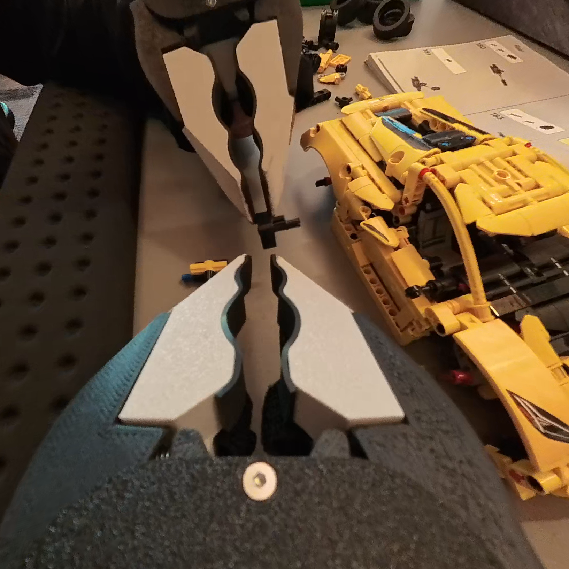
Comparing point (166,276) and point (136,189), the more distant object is point (136,189).
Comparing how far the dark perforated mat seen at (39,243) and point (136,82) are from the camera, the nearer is the dark perforated mat seen at (39,243).
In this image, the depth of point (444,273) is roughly 6.7 in.
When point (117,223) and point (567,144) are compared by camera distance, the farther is point (567,144).
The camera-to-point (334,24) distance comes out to 13.8 in.
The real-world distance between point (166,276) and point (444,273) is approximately 6.9 in.
